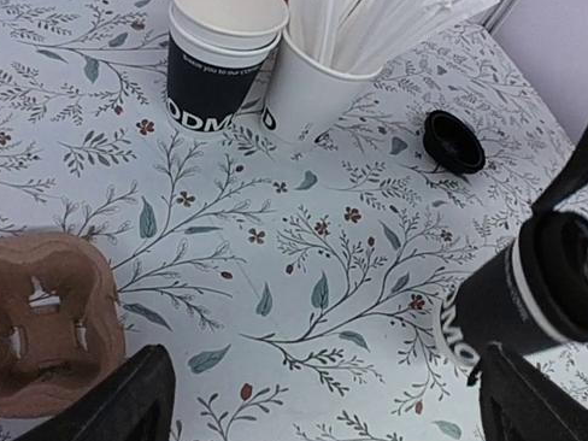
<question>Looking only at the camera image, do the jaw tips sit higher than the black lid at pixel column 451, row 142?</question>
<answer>no</answer>
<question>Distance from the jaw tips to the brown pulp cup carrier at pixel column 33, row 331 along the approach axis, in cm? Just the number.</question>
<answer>6.9</answer>
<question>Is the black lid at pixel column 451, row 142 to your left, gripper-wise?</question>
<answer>no</answer>
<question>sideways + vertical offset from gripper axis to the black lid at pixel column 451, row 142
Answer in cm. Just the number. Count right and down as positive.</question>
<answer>15.1, 9.8</answer>
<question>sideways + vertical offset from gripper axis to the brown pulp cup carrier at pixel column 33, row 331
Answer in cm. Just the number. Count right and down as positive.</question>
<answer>-18.2, 9.2</answer>
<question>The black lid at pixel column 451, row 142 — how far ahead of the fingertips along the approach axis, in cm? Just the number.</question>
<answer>38.7</answer>
